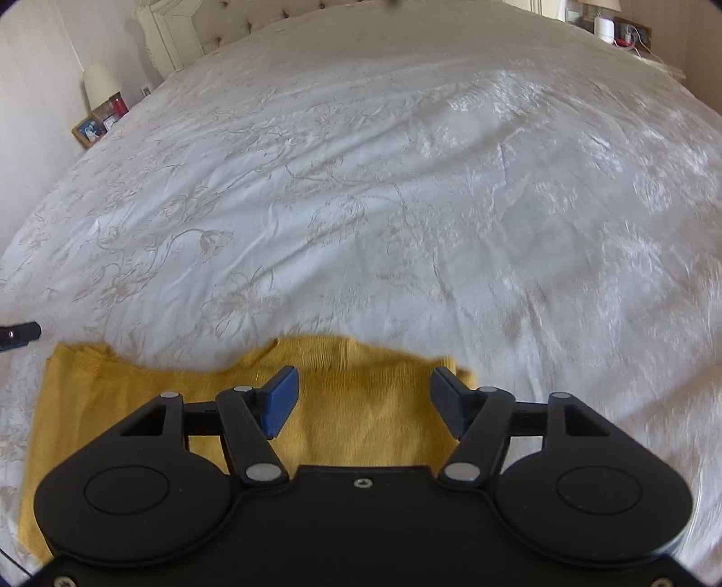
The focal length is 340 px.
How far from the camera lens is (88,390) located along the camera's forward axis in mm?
218

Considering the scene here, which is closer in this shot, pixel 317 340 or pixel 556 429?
pixel 556 429

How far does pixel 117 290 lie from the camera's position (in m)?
0.288

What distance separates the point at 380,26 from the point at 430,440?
41.10 inches

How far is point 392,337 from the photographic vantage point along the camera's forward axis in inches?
7.94

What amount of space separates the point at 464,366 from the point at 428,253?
0.090 m

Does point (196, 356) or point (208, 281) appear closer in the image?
point (196, 356)

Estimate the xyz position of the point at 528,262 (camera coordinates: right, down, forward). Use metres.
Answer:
(0.113, -0.024, 0.214)

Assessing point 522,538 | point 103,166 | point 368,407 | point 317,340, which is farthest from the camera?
point 103,166

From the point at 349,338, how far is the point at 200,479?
0.151m

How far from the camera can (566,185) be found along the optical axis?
0.832 ft

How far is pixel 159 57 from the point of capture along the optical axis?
1.028 meters

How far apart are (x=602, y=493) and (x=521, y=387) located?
0.135 meters

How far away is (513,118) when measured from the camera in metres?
0.345

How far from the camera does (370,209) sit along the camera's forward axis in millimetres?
278

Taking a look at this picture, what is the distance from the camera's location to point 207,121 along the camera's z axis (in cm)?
56.6

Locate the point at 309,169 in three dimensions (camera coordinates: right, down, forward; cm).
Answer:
(-6.0, -13.7, 33.9)

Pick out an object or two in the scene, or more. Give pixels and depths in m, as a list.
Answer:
- garment [361,388]: 0.184 m
- embroidered bedspread [406,180]: 0.295 m
